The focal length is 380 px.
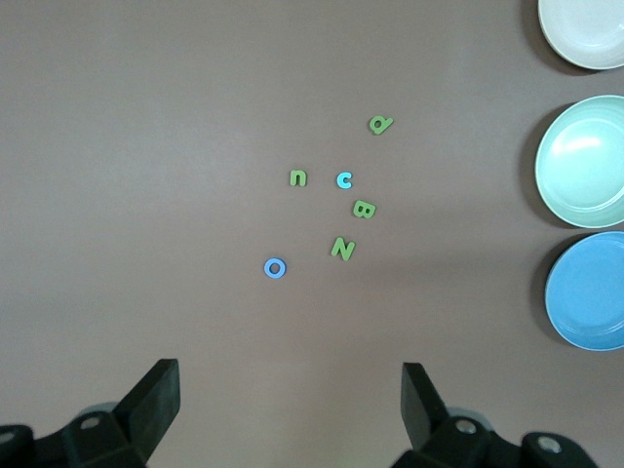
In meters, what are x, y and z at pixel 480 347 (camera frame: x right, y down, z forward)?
(0.280, 0.185, 0.636)

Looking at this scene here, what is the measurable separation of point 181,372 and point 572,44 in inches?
31.62

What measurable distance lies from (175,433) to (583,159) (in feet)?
2.66

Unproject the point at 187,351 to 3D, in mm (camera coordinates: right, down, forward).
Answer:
(-213, 189, 630)

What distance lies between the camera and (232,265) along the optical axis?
1.996 ft

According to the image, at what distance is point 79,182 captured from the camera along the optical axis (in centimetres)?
58.5

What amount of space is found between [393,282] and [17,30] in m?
0.68

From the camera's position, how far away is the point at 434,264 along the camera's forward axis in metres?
0.61

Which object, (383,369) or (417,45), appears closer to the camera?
(417,45)

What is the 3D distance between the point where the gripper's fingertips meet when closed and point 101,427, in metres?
0.08

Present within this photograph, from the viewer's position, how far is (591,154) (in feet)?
1.92

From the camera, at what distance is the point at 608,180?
0.59 metres

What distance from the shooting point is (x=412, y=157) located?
1.926ft

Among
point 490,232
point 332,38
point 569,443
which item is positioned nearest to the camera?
point 569,443

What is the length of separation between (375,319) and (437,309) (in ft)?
0.34

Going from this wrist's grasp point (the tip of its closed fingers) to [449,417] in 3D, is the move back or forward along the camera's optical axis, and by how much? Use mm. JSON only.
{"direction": "back", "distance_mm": 51}

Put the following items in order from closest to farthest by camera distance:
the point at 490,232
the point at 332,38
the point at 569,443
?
the point at 569,443, the point at 332,38, the point at 490,232

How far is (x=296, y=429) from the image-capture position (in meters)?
0.65

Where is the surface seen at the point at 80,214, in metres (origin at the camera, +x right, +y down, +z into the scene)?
(-0.371, -0.037, 0.592)

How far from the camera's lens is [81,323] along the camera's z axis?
2.031ft

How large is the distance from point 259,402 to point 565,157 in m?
0.64

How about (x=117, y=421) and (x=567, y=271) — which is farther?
(x=567, y=271)

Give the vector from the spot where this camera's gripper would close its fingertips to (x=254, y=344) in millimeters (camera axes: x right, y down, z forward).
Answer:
(-90, 115, 465)

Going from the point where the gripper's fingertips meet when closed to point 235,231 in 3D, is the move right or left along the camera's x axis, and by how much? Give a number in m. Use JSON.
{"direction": "left", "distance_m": 0.116}

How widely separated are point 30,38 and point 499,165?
28.80 inches

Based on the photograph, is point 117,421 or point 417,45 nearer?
point 117,421

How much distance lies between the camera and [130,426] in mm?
113
